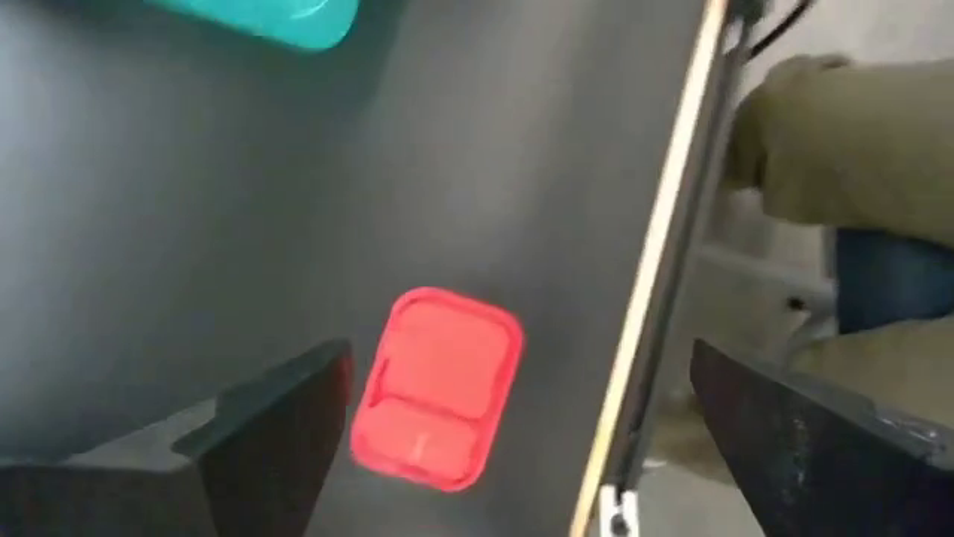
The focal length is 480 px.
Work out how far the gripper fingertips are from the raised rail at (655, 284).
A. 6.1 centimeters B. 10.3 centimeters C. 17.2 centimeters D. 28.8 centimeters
C
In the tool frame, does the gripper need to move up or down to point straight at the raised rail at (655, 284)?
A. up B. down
B
